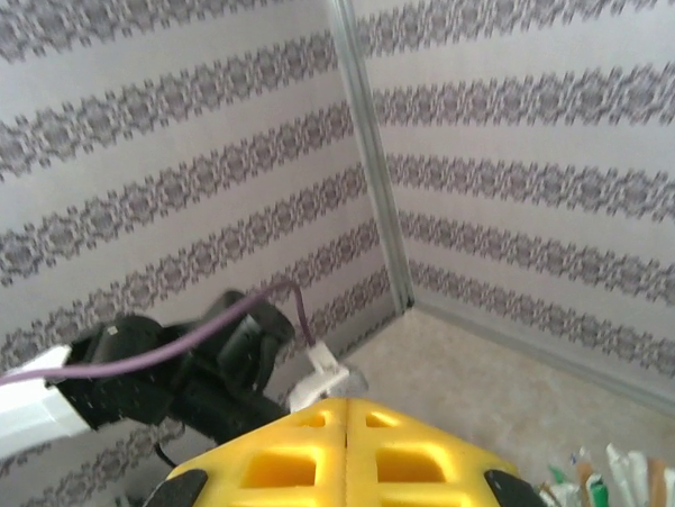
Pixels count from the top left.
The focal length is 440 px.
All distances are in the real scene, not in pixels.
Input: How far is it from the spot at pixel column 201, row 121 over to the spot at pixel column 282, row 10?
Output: Approximately 25.1 cm.
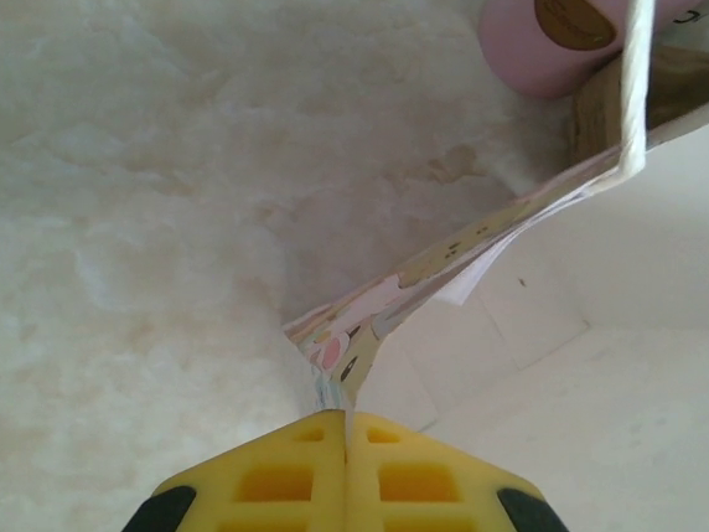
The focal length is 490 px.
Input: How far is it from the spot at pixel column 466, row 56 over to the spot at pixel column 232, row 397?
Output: Approximately 31.0 cm.
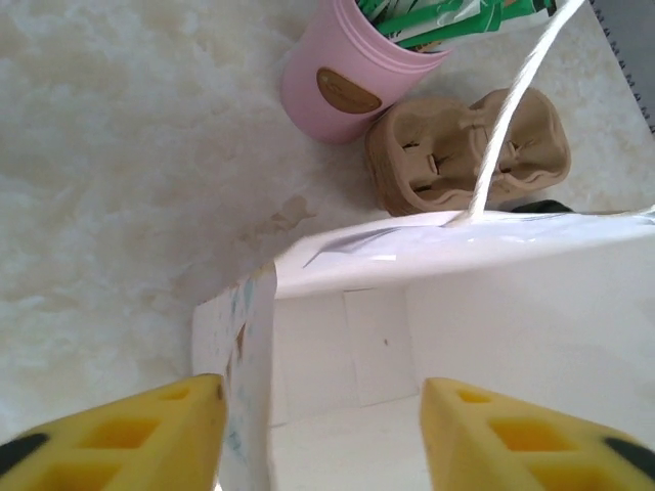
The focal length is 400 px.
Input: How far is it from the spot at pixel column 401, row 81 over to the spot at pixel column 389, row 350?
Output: Approximately 24.5 cm.
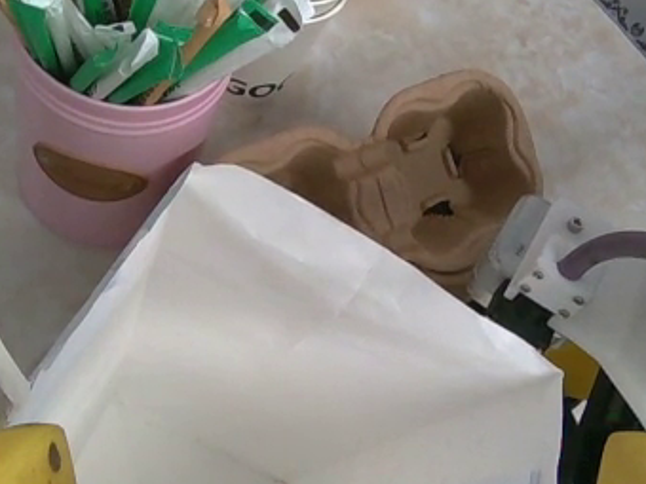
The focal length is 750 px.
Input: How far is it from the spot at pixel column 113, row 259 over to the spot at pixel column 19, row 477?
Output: Approximately 38.3 cm.
